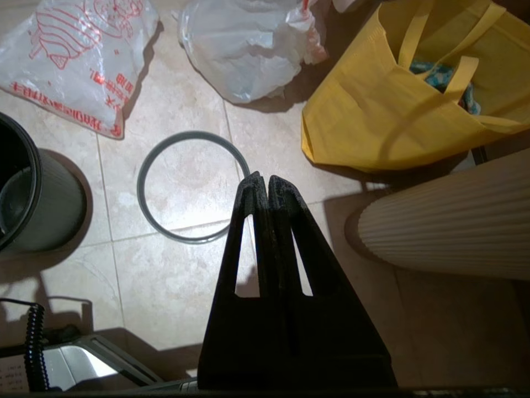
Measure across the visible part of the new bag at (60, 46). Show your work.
Physical size ≈ 28.1 cm
Endpoints: (11, 31), (141, 73)
Apparent size = √((141 − 11)² + (73 − 31)²) = 137 px
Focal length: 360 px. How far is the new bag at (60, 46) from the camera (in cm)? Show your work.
Distance from the camera = focal length × physical size / apparent size = 360 × 28.1 / 137 = 73.8 cm
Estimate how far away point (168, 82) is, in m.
0.844
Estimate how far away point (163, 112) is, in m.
0.832
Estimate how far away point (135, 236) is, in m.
0.787
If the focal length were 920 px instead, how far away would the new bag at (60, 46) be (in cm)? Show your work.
Distance from the camera = focal length × physical size / apparent size = 920 × 28.1 / 137 = 188.7 cm
